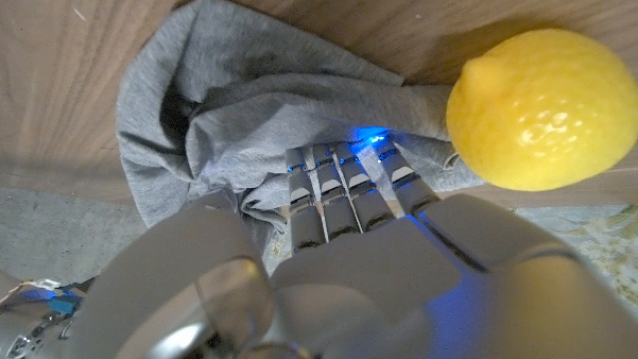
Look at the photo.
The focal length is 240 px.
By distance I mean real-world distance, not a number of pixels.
The straight-line distance between the spot at (466,20) and the spot at (217,52) is 11 cm.
Going straight from the spot at (224,101) to the spot at (529,27) covers 14 cm.
The camera sees the spot at (401,55) at a depth of 12 cm.
The spot at (529,27) has a depth from the camera of 10 cm.
